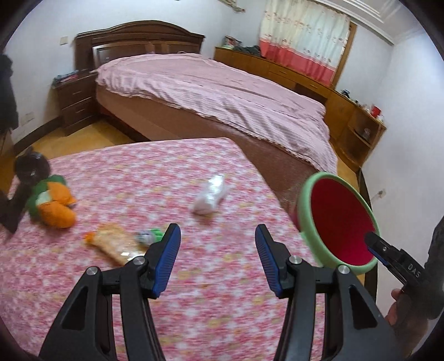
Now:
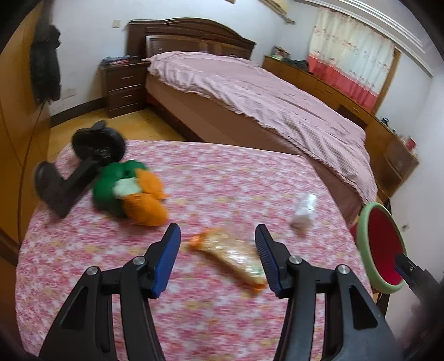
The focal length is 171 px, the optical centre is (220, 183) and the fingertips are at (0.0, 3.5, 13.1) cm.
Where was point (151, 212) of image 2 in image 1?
[57, 215]
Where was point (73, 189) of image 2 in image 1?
[15, 208]
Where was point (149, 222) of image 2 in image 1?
[59, 225]
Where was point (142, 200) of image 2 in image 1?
[50, 207]
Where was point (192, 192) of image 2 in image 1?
[97, 194]
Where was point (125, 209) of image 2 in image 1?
[40, 216]
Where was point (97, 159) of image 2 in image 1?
[30, 180]
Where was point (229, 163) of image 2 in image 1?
[136, 160]
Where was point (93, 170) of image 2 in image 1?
[28, 189]
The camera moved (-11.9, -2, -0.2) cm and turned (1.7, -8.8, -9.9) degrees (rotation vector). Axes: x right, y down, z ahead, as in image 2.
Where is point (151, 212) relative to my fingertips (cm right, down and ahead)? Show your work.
Match in image 1: (57, 215)
Lens distortion: too large to triangulate
Depth ≈ 17.7 cm
Right of the camera ≈ -7.6 cm
Down from the camera ≈ 3.2 cm
Offset = (right, down, depth) - fingertips = (-7.6, 3.2, 17.7) - (0.0, 3.5, 13.1) = (-7.6, -0.3, 4.6) cm
Between the fingers? no
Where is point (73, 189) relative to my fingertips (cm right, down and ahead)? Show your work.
Match in image 1: (15, 208)
Lens distortion: too large to triangulate
Depth ≈ 16.6 cm
Right of the camera ≈ -19.7 cm
Down from the camera ≈ 0.8 cm
Offset = (right, down, depth) - fingertips = (-19.7, 0.8, 16.6) - (0.0, 3.5, 13.1) = (-19.7, -2.7, 3.5) cm
Between the fingers? no
